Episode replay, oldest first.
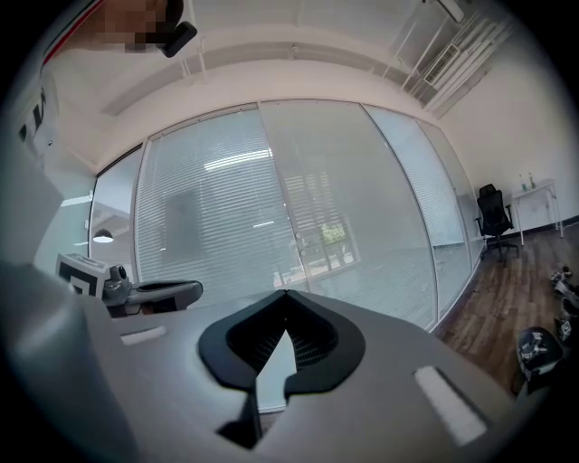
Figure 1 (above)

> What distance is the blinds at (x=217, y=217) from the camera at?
That's 65.9 centimeters.
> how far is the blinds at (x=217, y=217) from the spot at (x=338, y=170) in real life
~74.5 centimeters
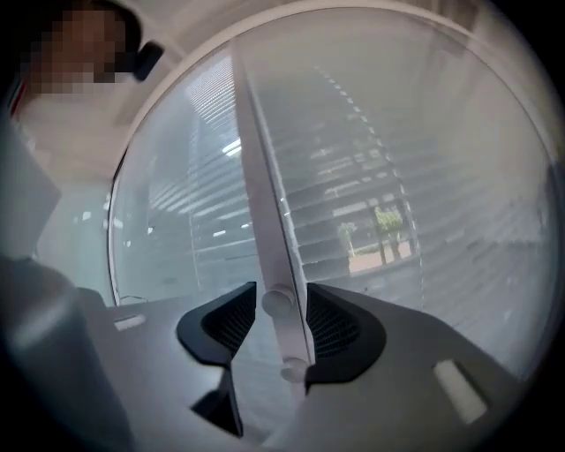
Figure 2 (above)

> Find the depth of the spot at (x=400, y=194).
It's about 11.1 centimeters away.
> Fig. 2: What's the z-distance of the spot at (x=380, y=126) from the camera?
12.1 centimeters, roughly.
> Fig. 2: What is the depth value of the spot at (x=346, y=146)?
It's roughly 13.3 centimeters from the lens.
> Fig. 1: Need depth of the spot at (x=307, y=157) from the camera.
The depth is 77.0 centimeters.
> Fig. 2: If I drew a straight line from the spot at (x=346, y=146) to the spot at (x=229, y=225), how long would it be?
Straight line: 17.7 centimeters.
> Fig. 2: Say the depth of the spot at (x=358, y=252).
Somewhere near 12.0 centimeters.
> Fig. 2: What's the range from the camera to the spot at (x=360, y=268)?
About 11.7 centimeters.
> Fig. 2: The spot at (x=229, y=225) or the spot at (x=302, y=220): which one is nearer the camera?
Going with the spot at (x=302, y=220).
